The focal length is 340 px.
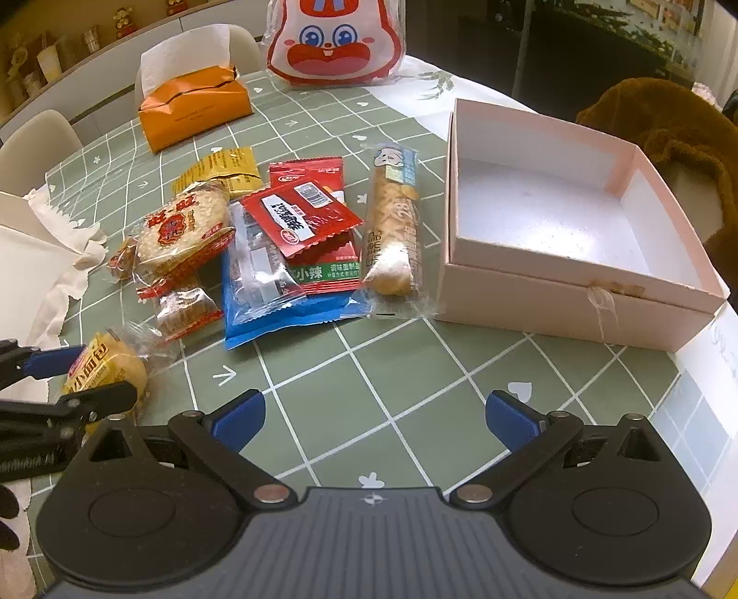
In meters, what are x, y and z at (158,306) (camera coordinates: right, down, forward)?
(-0.147, -0.004, 0.203)

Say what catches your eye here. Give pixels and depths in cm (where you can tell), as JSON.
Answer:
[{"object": "brown plush throw", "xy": [682, 138]}, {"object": "rabbit-faced bag", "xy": [336, 41], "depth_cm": 38.7}, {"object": "blue packet", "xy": [286, 317], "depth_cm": 20.7}, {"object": "round rice cracker pack", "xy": [184, 230], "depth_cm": 21.3}, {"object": "long biscuit pack", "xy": [392, 221], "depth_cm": 22.2}, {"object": "pink box", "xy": [553, 303], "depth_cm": 17.8}]

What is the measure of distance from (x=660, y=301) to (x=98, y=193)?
1.981 feet

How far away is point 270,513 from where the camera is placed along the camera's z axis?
0.05m

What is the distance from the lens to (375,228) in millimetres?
224

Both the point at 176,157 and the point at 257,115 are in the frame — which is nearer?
the point at 176,157

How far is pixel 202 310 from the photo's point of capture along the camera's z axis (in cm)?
20.8

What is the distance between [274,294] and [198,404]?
0.273 feet

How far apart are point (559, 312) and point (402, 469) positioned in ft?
0.42

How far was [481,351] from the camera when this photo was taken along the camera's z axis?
0.20 metres

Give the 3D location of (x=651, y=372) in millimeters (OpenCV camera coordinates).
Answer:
(200, 43, 184)

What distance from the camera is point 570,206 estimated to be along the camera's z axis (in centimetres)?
27.9

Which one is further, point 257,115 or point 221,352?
point 257,115

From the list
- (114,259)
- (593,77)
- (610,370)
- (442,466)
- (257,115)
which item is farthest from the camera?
(593,77)

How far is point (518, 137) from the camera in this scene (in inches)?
10.95

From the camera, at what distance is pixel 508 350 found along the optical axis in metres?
0.20

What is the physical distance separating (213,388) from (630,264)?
1.122 ft

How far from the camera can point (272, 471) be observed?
0.542 ft
